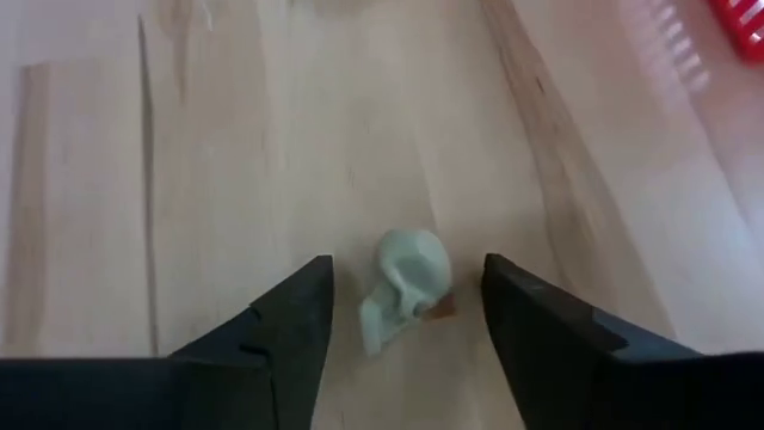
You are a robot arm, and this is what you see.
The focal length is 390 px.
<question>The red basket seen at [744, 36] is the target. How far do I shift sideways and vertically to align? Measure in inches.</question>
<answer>4.0 in right, 2.6 in up</answer>
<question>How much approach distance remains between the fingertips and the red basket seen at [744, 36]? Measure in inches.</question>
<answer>Roughly 1.5 in</answer>
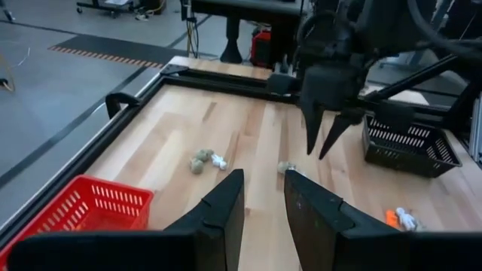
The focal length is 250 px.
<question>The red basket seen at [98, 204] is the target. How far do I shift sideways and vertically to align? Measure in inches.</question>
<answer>8.5 in left, 5.9 in down</answer>
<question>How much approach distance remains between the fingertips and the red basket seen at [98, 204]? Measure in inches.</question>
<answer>Roughly 7.6 in</answer>
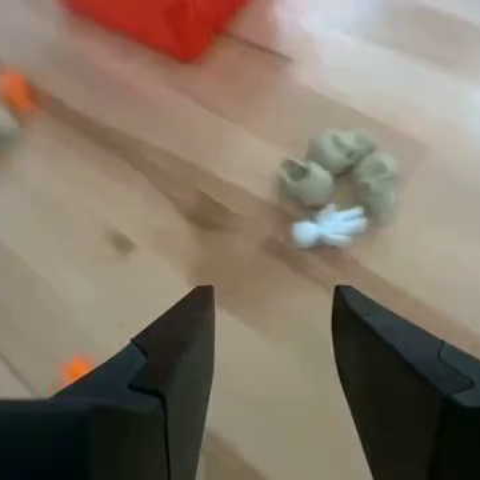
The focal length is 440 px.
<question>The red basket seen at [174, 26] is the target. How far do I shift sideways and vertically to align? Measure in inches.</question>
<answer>1.9 in left, 3.2 in up</answer>
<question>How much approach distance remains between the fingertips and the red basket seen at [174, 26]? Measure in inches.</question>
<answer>Roughly 6.8 in</answer>
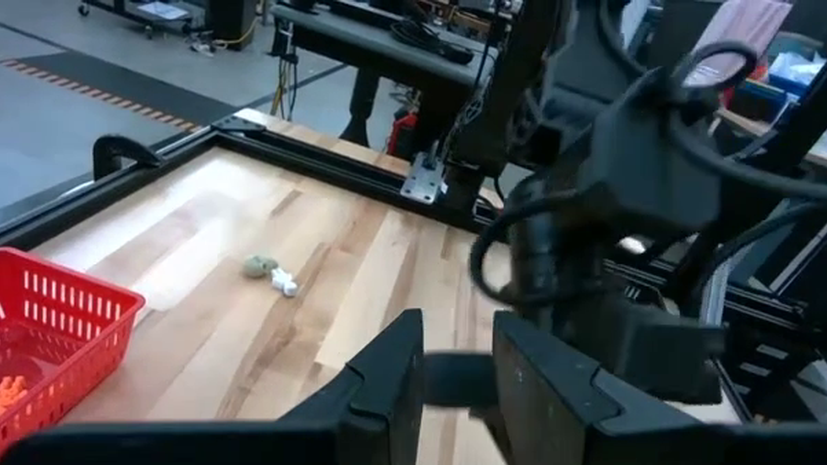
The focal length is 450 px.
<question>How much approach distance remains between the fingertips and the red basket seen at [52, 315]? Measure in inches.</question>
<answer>Roughly 7.5 in</answer>
